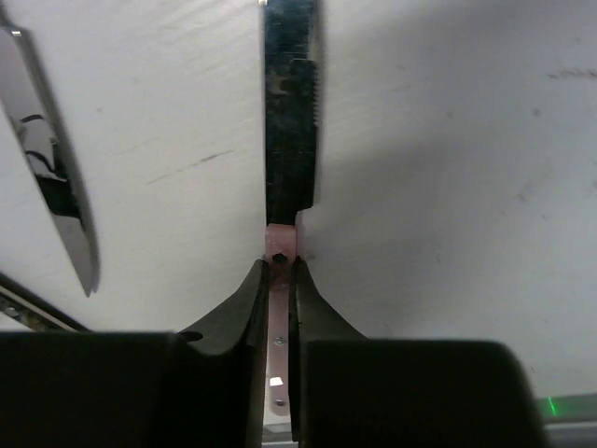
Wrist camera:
(1) Straight-line distance, the point at <48, 56> to the point at <246, 379> in metres?
Solution: 0.112 m.
(2) Judging by depth only, is the point at <48, 56> nearer to the viewer than the point at <246, 379>?
Solution: No.
(3) Estimate the distance from the camera to the point at <82, 299>. [metres]
Solution: 0.166 m.
